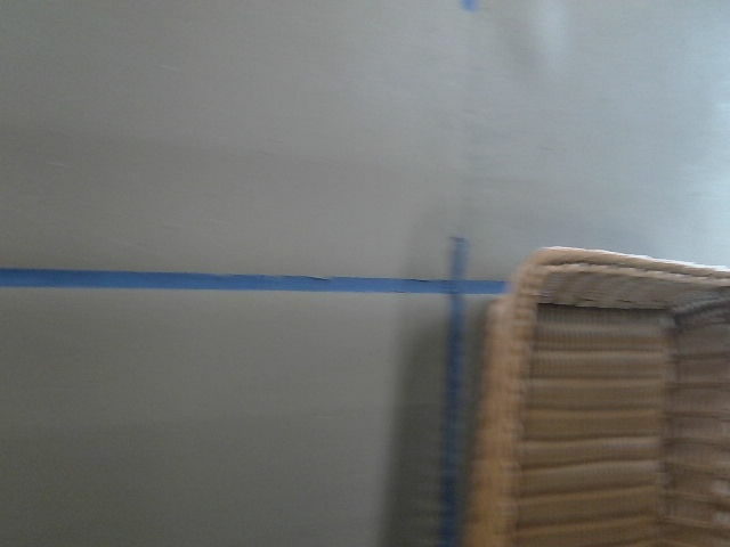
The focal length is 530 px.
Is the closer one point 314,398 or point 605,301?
point 314,398

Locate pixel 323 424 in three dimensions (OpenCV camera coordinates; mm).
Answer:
(-27, 94, 337)

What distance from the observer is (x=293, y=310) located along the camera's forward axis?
0.33 m

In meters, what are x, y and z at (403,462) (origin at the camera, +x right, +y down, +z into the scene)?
(0.025, 0.124, 0.354)

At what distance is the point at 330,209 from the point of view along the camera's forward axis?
0.34 meters

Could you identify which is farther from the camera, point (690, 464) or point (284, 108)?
point (690, 464)

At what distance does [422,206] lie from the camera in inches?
14.61

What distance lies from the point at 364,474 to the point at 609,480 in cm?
20.9

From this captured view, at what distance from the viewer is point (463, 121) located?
0.39m

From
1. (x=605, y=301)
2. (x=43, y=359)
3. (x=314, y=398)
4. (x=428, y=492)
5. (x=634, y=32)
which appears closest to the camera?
(x=43, y=359)

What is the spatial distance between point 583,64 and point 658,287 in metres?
0.19

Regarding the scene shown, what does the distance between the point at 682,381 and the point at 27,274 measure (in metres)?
0.48

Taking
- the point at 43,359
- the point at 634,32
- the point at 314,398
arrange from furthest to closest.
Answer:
the point at 634,32 → the point at 314,398 → the point at 43,359

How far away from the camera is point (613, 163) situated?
1.448 ft

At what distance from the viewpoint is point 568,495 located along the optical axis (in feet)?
1.31

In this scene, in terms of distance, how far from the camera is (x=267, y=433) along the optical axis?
325 millimetres

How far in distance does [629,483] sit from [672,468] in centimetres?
4.2

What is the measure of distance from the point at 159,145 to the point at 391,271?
0.16 metres

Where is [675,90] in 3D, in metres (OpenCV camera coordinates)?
(0.277, -0.167, 0.472)

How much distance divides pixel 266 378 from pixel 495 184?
0.713 ft

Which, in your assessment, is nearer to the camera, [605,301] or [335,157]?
[335,157]

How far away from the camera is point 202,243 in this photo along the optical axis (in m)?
0.32

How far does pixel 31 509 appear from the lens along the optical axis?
0.28 meters
